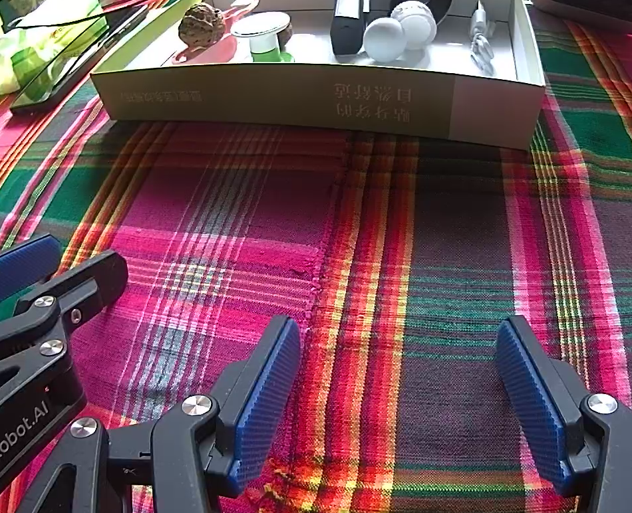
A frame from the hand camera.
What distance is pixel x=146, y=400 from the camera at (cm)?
12.7
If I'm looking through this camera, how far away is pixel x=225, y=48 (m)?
0.235
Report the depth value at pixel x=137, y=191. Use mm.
186
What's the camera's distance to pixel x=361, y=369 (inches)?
4.8
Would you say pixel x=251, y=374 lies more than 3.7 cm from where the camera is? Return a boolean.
True
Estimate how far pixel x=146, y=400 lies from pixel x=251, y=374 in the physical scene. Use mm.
61
